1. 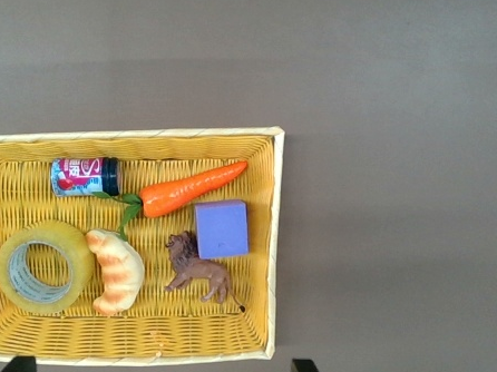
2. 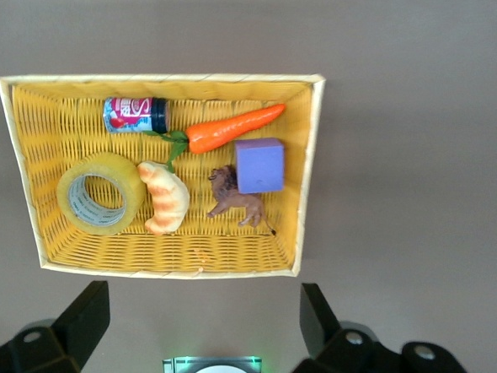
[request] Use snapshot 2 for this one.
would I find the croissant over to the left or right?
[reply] left
